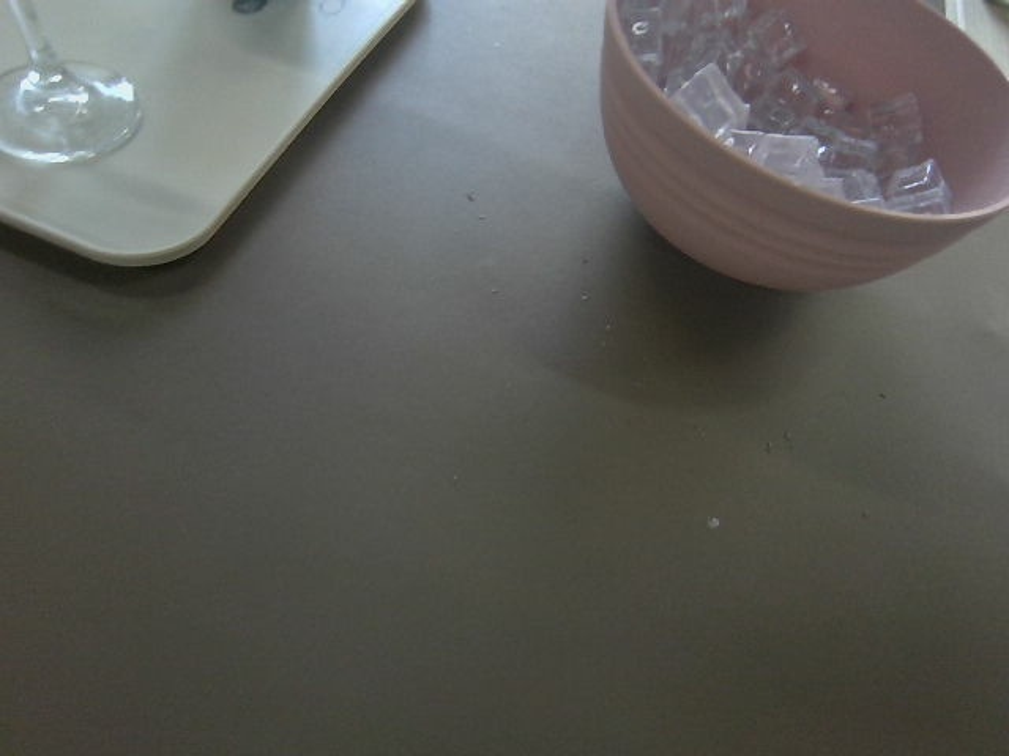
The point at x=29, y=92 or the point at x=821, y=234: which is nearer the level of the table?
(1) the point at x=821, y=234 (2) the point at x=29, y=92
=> 2
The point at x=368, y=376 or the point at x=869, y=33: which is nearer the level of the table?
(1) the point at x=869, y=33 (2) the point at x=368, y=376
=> 2
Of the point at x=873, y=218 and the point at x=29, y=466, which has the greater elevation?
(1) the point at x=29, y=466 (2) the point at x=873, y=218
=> 2
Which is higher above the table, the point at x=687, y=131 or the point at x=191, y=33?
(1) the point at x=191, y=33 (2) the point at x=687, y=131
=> 2
